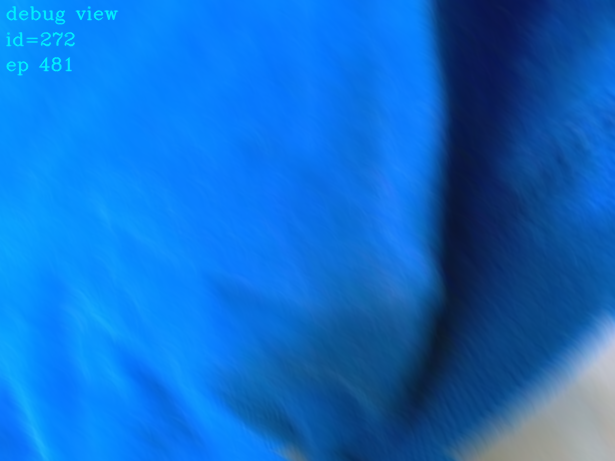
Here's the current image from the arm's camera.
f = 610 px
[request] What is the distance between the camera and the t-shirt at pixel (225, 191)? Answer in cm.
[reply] Approximately 9 cm.
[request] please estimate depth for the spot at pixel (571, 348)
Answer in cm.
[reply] Approximately 7 cm.
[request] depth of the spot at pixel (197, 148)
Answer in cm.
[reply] Approximately 10 cm.
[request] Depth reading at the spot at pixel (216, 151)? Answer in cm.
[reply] Approximately 9 cm.
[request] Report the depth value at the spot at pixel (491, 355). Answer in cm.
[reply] Approximately 8 cm.
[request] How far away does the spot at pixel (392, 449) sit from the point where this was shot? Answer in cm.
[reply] Approximately 8 cm.
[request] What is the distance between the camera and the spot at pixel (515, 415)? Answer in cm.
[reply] Approximately 8 cm.
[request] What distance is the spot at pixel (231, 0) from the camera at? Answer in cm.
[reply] Approximately 9 cm.
